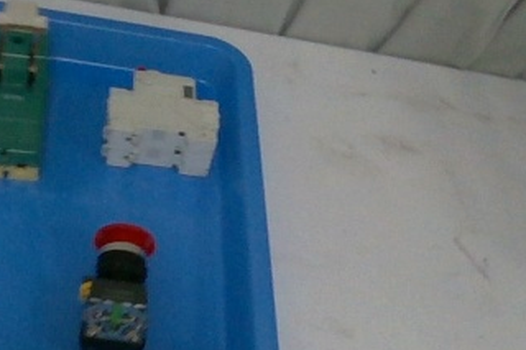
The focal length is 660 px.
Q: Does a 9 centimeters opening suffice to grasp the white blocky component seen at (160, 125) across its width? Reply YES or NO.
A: YES
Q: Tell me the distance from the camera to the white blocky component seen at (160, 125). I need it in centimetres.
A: 43.5 centimeters
